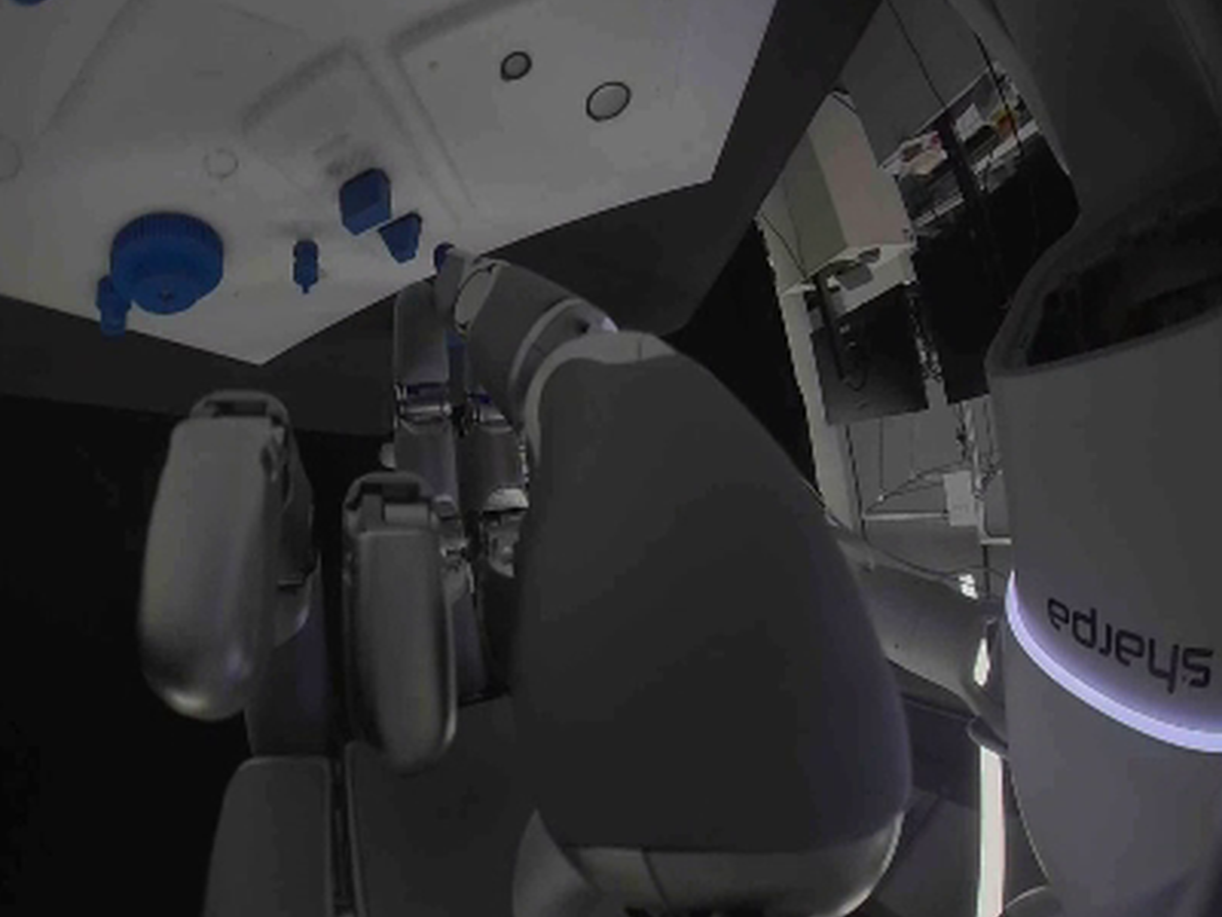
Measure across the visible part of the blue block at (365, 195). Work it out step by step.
Real span ≈ 2.2 cm
Opposite edges: (365, 172), (365, 230)
Apparent span = 230 - 172 = 58 px
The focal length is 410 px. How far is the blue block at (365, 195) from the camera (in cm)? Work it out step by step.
Distance = focal length · real span / apparent span = 410 · 2.2 / 58 = 15.6 cm
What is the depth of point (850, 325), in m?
1.376
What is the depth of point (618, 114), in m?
0.177
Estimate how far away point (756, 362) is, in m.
1.364
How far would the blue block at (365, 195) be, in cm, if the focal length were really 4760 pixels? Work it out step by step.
Distance = focal length · real span / apparent span = 4760 · 2.2 / 58 = 180.6 cm
